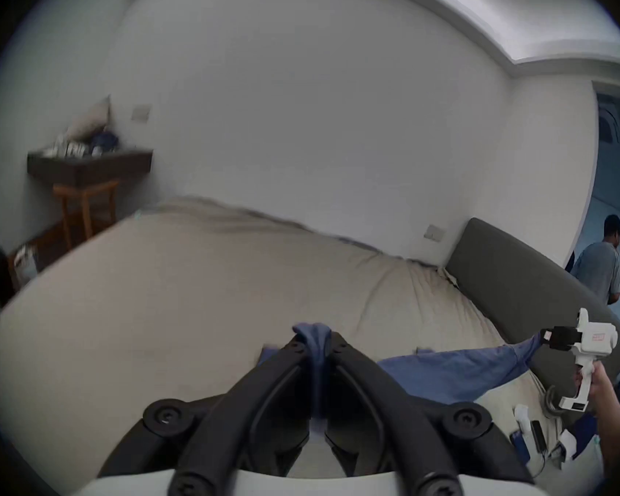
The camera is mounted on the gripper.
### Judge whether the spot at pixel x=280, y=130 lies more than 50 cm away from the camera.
yes

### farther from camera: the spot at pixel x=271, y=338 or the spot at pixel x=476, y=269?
It's the spot at pixel x=476, y=269.

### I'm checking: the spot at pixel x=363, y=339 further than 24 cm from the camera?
yes

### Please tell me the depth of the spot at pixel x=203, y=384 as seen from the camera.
Its depth is about 30.5 cm.

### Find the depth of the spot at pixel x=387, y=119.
It's about 100.1 cm away.

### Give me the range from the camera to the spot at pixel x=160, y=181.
109.6 cm or so.

